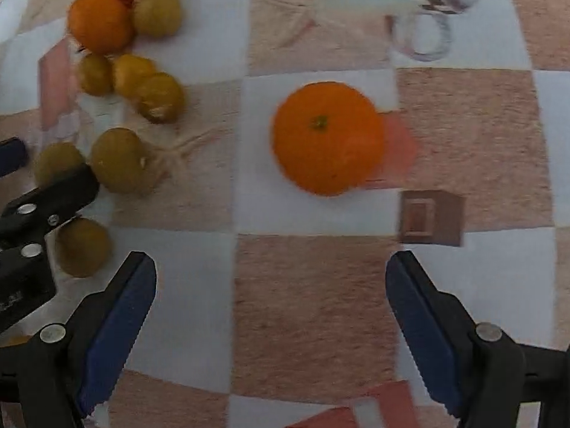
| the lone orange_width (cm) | 4 |
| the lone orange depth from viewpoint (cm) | 11 |
